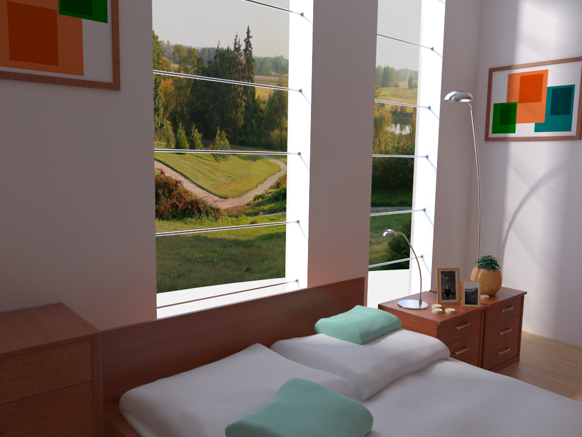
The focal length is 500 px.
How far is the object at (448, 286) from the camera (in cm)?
269.3
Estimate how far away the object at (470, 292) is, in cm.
264.8
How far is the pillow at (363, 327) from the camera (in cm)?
235.1
